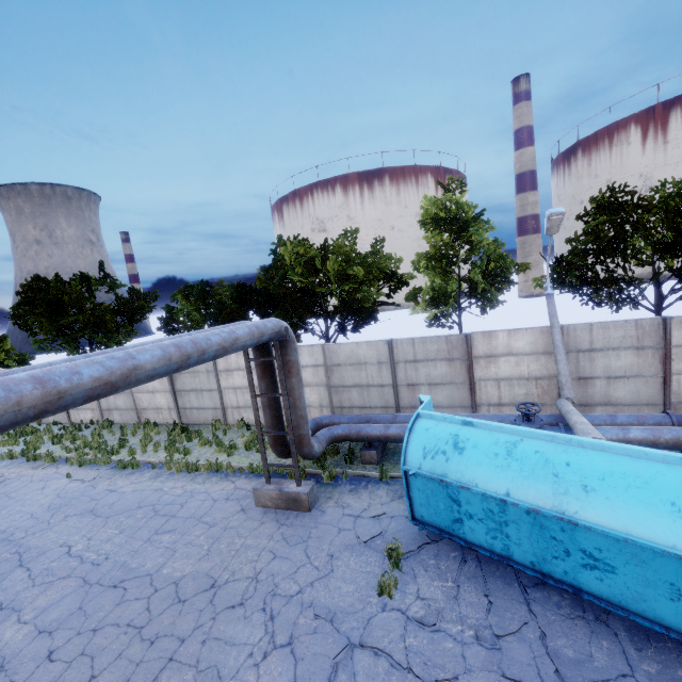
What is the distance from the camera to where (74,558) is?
28.7ft

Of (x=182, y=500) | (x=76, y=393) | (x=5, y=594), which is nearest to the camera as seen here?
(x=76, y=393)

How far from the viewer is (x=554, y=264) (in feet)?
55.4

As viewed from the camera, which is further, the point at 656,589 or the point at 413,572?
the point at 413,572

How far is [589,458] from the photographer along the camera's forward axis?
552 centimetres

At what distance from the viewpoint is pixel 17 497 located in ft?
40.9

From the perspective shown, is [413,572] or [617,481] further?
[413,572]

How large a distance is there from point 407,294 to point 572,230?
81692 millimetres

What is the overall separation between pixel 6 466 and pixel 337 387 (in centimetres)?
1555

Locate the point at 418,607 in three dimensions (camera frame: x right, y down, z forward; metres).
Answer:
(1.41, 4.86, 6.21)

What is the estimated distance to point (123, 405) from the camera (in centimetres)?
1919

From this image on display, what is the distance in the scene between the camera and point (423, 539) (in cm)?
772

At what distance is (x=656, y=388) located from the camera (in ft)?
36.1

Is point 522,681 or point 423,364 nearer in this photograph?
point 522,681

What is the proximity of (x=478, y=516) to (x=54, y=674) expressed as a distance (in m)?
7.92

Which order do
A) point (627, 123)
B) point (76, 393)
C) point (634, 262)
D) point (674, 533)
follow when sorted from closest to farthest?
point (76, 393) → point (674, 533) → point (634, 262) → point (627, 123)

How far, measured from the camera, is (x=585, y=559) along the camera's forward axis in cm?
522

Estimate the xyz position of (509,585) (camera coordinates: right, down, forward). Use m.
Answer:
(3.15, 4.57, 6.37)

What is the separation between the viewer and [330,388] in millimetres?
14703

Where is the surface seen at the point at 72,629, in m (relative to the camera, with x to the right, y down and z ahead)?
(-5.27, 5.67, 6.71)

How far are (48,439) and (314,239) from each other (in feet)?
225

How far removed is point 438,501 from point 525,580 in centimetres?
199

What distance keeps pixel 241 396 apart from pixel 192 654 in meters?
11.1
